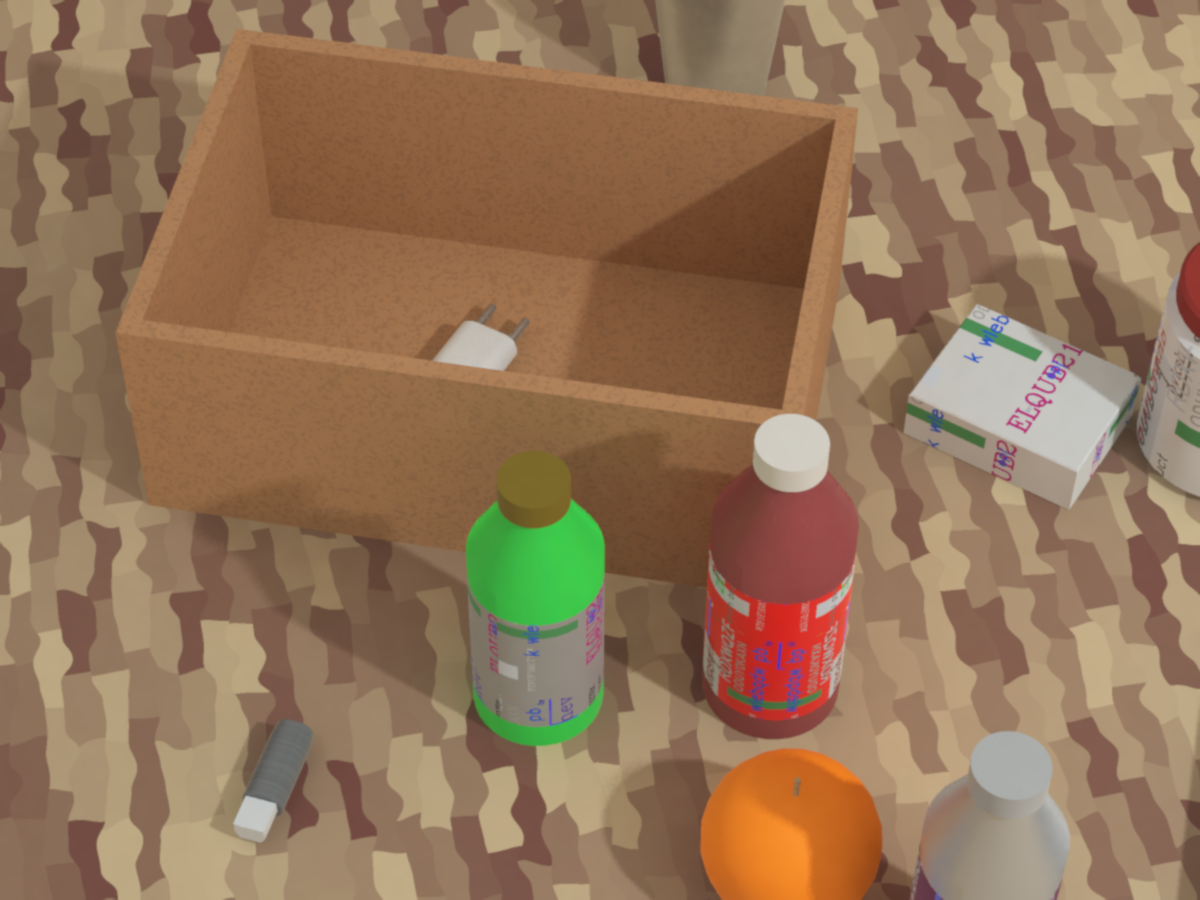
How far are the point at (502, 591) and the box located at (1022, 405) from each other? Answer in feet.
1 ft.
Which is further off, the point at (772, 347) or the point at (502, 591)?
The point at (772, 347).
depth of the box located at (1022, 405)
Answer in feet.
4 ft.
Which of the point at (1016, 195) and the bottle located at (995, 828) is at the greater distance from the camera?
The point at (1016, 195).
Range to the point at (477, 162)? Answer in feet.
4 ft.
What's the distance from my viewpoint to the point at (261, 85)? Answer in feet.
4 ft.
If you measured straight from the point at (261, 85) to the point at (772, 347) with a ruler, what would you get? Answer in feet.
1 ft.
